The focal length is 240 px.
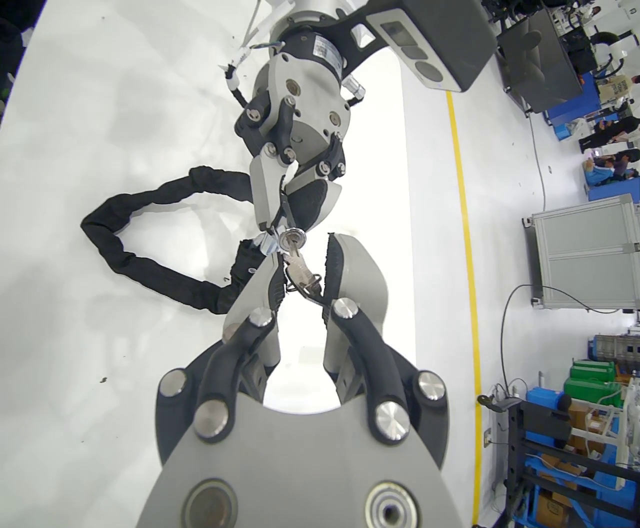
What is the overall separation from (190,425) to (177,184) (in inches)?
10.55

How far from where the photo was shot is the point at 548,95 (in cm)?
251.4

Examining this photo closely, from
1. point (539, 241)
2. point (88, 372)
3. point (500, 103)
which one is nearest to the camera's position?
point (88, 372)

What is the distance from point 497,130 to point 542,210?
1.308 metres

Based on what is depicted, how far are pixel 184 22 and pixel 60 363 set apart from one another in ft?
1.486

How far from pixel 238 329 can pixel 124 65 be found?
37.9 centimetres

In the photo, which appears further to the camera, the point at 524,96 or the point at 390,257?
the point at 524,96

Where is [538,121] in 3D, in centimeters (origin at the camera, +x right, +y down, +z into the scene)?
(340.2, -197.9, 319.5)

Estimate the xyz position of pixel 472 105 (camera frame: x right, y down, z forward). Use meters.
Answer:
(1.526, -1.397, 2.087)

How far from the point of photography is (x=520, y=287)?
2198mm

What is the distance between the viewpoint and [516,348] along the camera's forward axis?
2.039m

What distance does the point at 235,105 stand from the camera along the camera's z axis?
13.24 inches

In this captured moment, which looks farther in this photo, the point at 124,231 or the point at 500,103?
the point at 500,103

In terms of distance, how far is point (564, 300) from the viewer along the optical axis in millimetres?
2077

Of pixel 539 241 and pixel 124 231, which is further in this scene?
pixel 539 241

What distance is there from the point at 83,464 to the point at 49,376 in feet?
0.331

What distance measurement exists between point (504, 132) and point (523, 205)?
818 millimetres

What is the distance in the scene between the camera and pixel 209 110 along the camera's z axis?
31.8 cm

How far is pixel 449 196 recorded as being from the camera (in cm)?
169.8

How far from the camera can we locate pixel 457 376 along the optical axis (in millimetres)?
1521

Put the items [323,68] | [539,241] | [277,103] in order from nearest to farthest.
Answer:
[277,103] → [323,68] → [539,241]

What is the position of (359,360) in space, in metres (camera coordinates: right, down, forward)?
(0.015, 0.032, 0.071)

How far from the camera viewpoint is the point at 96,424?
0.773ft
